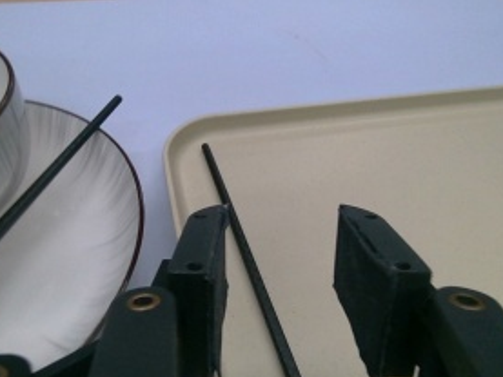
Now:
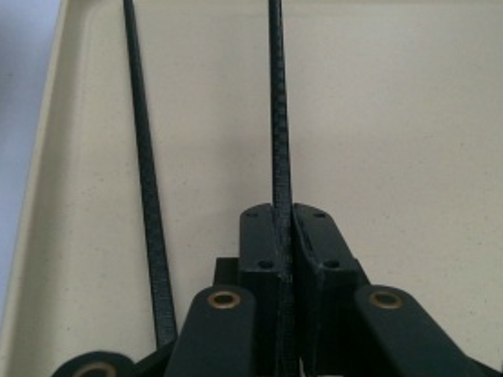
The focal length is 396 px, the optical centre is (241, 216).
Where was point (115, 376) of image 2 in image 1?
on the gripper
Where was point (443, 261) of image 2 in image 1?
hidden
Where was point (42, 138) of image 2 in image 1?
hidden
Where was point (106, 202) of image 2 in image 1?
[239, 333]
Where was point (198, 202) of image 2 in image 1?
[306, 326]
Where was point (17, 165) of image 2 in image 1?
hidden
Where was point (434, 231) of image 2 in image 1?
hidden
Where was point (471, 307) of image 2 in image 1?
out of view
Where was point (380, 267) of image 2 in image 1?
hidden
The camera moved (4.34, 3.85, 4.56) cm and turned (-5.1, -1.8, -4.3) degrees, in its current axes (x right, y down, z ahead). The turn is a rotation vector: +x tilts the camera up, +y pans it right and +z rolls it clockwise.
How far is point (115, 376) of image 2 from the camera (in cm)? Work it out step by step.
Same point in image 1: it moves with the camera, so can't triangulate
Depth by eye ~ 5.5 cm
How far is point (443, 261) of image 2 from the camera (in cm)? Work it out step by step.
Same point in image 1: hidden, so can't triangulate
Depth by eye ~ 12.1 cm
